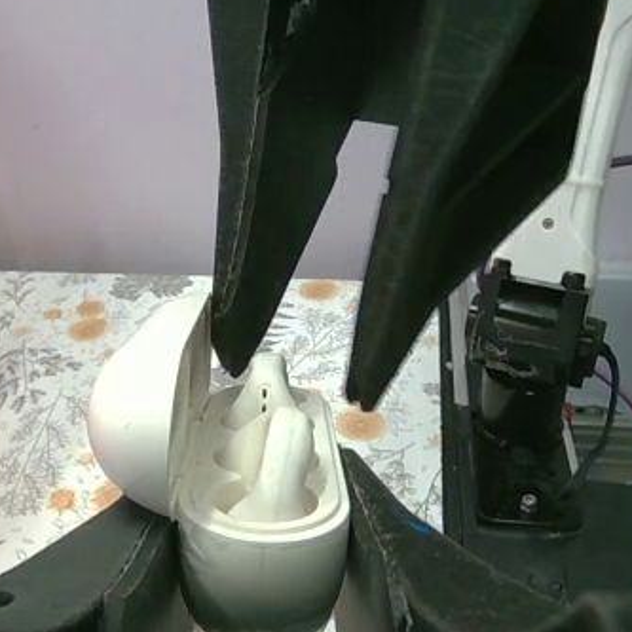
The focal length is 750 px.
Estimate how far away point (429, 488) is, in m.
0.55
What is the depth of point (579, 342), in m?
0.49
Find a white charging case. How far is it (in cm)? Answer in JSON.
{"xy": [175, 464], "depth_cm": 10.2}
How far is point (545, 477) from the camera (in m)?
0.54
